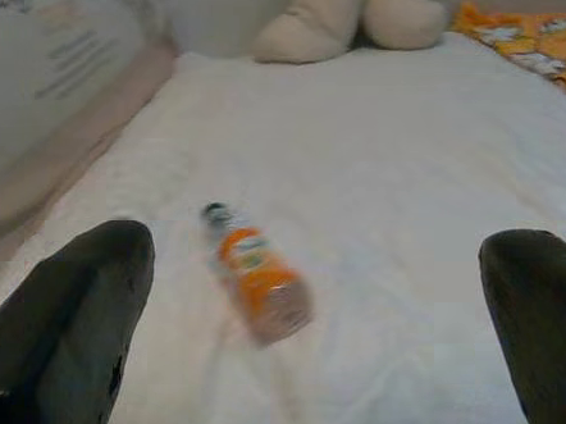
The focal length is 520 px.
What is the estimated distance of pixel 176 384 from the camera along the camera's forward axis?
429mm

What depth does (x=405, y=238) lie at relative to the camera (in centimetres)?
57.0

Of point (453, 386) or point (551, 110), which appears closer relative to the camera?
point (453, 386)

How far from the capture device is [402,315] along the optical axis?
0.467m

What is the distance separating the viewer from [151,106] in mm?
1111

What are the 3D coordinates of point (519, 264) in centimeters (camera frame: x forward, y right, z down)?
(9.0, 4.1, 0.9)

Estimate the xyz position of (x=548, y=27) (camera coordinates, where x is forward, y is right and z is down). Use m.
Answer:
(1.284, 0.670, -0.465)

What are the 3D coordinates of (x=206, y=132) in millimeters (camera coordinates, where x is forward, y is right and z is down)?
(926, -137, -143)

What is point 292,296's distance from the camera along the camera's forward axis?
0.448 meters

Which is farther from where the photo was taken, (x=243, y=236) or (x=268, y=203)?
(x=268, y=203)

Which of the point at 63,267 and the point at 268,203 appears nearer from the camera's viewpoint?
the point at 63,267

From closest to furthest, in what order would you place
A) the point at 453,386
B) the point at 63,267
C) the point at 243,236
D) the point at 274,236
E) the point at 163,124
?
the point at 63,267
the point at 453,386
the point at 243,236
the point at 274,236
the point at 163,124

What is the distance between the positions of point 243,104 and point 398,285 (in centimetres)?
64.1

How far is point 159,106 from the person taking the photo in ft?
3.619

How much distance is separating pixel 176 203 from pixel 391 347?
37.4 centimetres

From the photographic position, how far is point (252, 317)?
1.478 feet

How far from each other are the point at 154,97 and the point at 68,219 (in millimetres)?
565

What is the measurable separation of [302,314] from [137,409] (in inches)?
6.20

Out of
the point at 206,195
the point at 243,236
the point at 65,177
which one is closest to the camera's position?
the point at 243,236

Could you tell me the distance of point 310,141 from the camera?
0.838 meters

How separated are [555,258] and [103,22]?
1197 mm

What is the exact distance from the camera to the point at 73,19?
978 millimetres

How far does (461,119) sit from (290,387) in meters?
0.598
